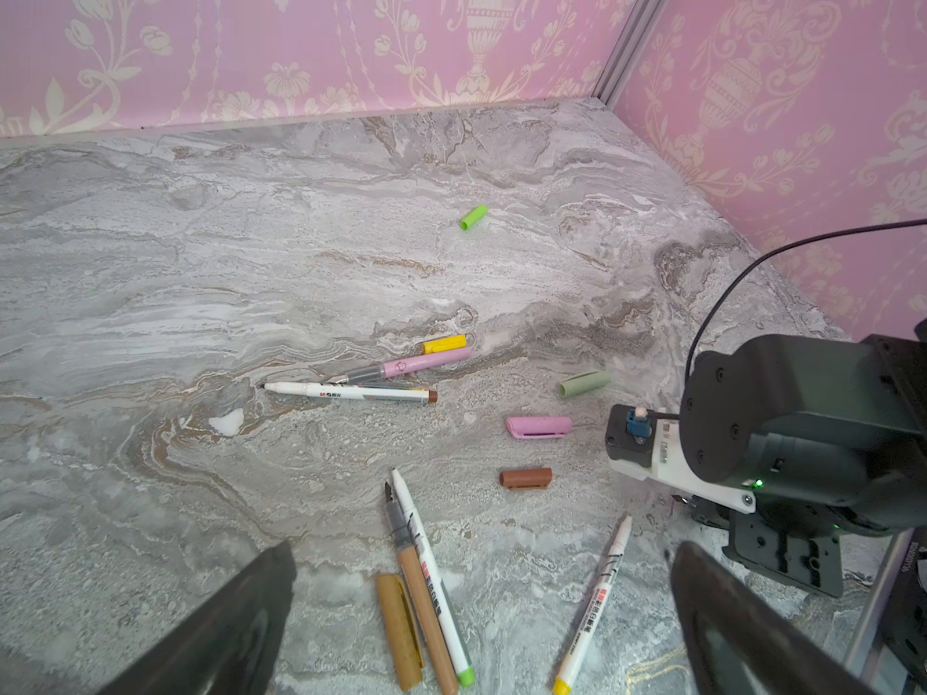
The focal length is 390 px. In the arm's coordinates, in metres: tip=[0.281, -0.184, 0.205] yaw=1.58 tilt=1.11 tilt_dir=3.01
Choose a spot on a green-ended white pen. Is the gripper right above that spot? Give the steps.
Green-ended white pen: pixel (435, 580)
Going straight down, the gripper lands at: (395, 612)
Gap right in the image ≈ 0.024 m
Gap up in the image ≈ 0.017 m
Image right, in the arm's axes = (cos(yaw), sin(yaw)) = (cos(1.58), sin(1.58)) = (-0.009, 1.000)
Image up, in the arm's axes = (-sin(yaw), cos(yaw)) = (-1.000, -0.009)
Move = gap right × image right + gap up × image up = 0.024 × (-0.009, 1.000) + 0.017 × (-1.000, -0.009) = (-0.017, 0.024) m
Goal = tip + move = (0.281, -0.184) + (-0.017, 0.024) = (0.264, -0.160) m
Length of the move = √((-0.017)² + 0.024²) = 0.029 m
Lined up (within 0.02 m)? 0.029 ≥ 0.02, so no
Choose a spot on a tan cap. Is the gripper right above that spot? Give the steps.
Tan cap: pixel (399, 631)
Going straight down, the gripper lands at: (395, 612)
Gap right in the image ≈ 0.004 m
Gap up in the image ≈ -0.009 m
Image right, in the arm's axes = (cos(yaw), sin(yaw)) = (cos(1.58), sin(1.58)) = (-0.009, 1.000)
Image up, in the arm's axes = (-sin(yaw), cos(yaw)) = (-1.000, -0.009)
Move = gap right × image right + gap up × image up = 0.004 × (-0.009, 1.000) + (-0.009) × (-1.000, -0.009) = (0.009, 0.004) m
Goal = tip + move = (0.281, -0.184) + (0.009, 0.004) = (0.290, -0.180) m
Length of the move = √(0.009² + 0.004²) = 0.010 m
Lined up (within 0.02 m)? 0.010 < 0.02, so yes
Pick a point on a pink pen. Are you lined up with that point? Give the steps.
Pink pen: pixel (413, 364)
Going straight down, the gripper lands at: (395, 612)
Gap right in the image ≈ -0.004 m
Gap up in the image ≈ 0.166 m
Image right, in the arm's axes = (cos(yaw), sin(yaw)) = (cos(1.58), sin(1.58)) = (-0.009, 1.000)
Image up, in the arm's axes = (-sin(yaw), cos(yaw)) = (-1.000, -0.009)
Move = gap right × image right + gap up × image up = -0.004 × (-0.009, 1.000) + 0.166 × (-1.000, -0.009) = (-0.166, -0.005) m
Goal = tip + move = (0.281, -0.184) + (-0.166, -0.005) = (0.115, -0.189) m
Length of the move = √((-0.166)² + (-0.005)²) = 0.166 m
Lined up (within 0.02 m)? 0.166 ≥ 0.02, so no
